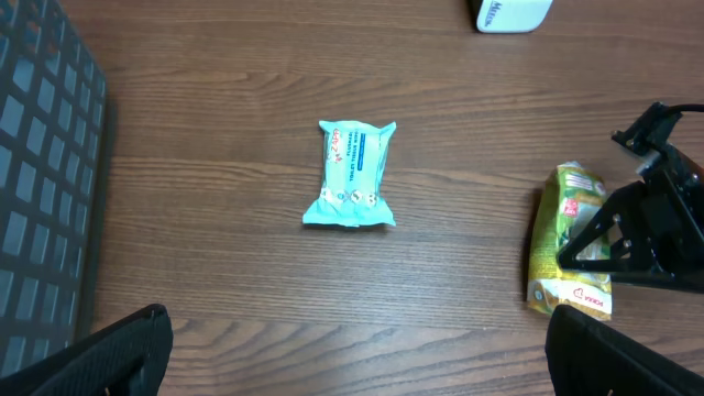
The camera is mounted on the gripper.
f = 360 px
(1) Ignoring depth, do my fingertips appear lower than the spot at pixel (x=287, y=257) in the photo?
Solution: yes
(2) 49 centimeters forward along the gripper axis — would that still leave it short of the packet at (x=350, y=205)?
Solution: no
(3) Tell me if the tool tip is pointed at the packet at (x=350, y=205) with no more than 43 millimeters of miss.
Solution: no
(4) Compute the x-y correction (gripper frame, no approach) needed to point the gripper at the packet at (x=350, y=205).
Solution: 0.3 centimeters left, 8.3 centimeters down
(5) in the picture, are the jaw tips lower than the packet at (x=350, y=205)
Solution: yes
